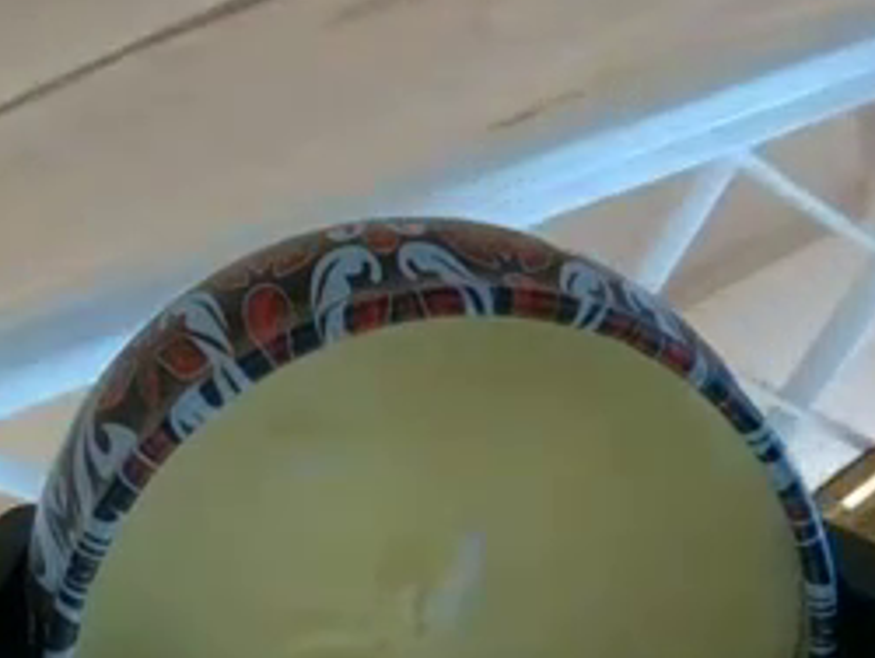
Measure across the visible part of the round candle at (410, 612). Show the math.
True size: about 6.0 cm
Edge pixels: (33, 612), (834, 612)
Size in pixels = 834 - 33 = 801 px
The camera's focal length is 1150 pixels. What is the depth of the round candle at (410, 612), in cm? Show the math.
Distance from the camera = focal length * true size / size in pixels = 1150 * 6.0 / 801 = 8.6 cm
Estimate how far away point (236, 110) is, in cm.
27.0
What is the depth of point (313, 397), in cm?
7.8
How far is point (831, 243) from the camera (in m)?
0.338
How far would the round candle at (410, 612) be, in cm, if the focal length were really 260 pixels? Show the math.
Distance from the camera = focal length * true size / size in pixels = 260 * 6.0 / 801 = 1.9 cm
